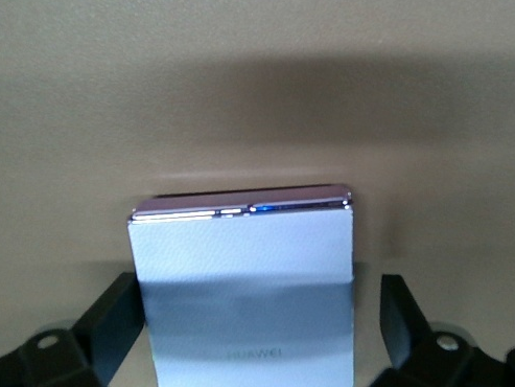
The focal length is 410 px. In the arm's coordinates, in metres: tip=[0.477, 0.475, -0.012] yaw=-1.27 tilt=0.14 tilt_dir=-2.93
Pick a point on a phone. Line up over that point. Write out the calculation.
Phone: pixel (240, 282)
Going straight down, the gripper lands at: (266, 284)
Gap right in the image ≈ -0.008 m
Gap up in the image ≈ 0.016 m
Image right, in the arm's axes = (cos(yaw), sin(yaw)) = (cos(-1.27), sin(-1.27)) = (0.296, -0.955)
Image up, in the arm's axes = (-sin(yaw), cos(yaw)) = (0.955, 0.296)
Move = gap right × image right + gap up × image up = -0.008 × (0.296, -0.955) + 0.016 × (0.955, 0.296) = (0.013, 0.012) m
Goal = tip + move = (0.477, 0.475) + (0.013, 0.012) = (0.490, 0.487) m
Distance to move = √(0.013² + 0.012²) = 0.018 m
Lined up before the move (within 0.02 m)? 0.018 < 0.02, so yes
